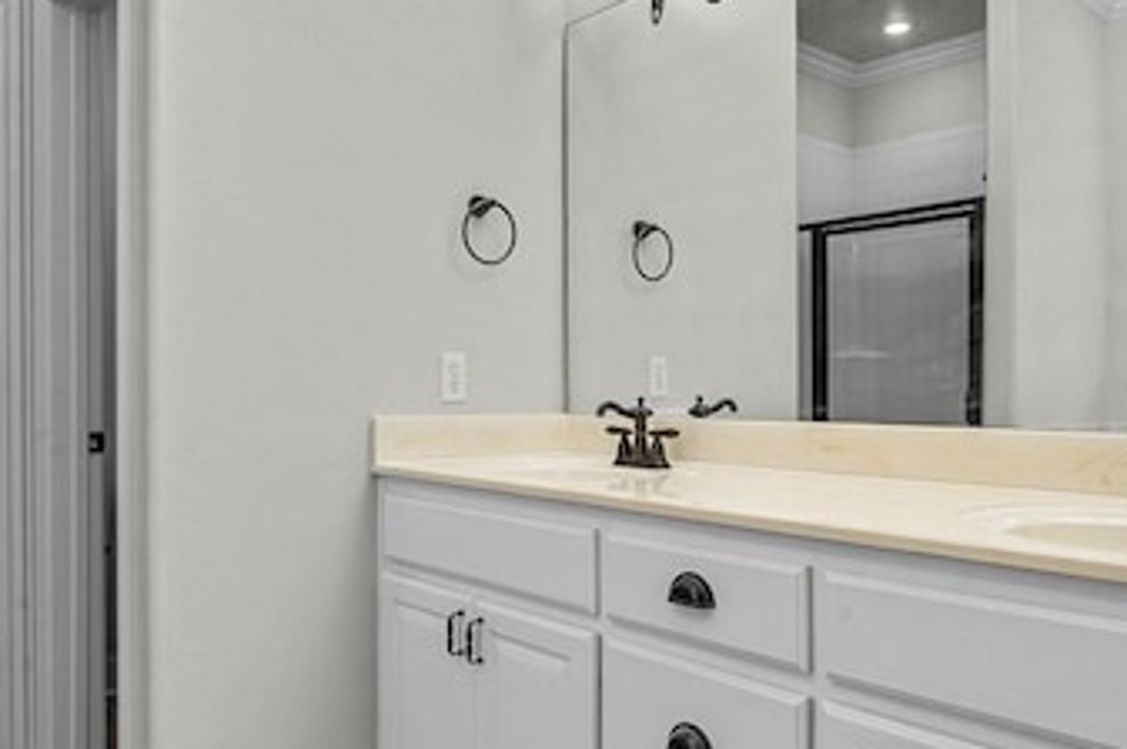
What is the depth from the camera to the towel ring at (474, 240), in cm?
228.4
